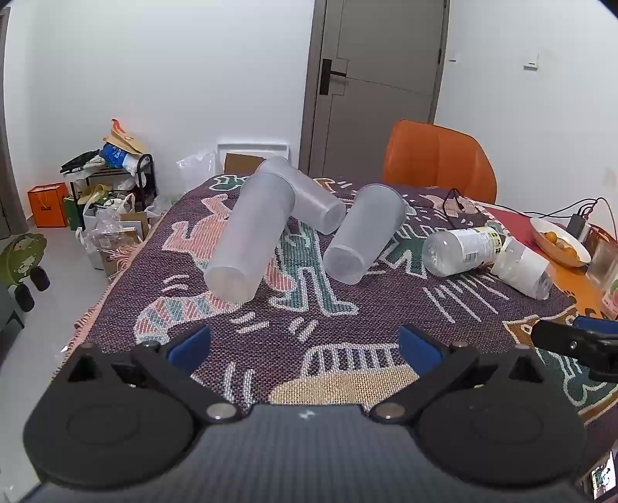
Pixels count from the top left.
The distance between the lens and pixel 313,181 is 42.9 centimetres.
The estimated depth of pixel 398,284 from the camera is 34.2 centimetres.
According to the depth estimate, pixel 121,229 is 106.1 centimetres from the camera.
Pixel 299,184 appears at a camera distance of 41.5 centimetres.
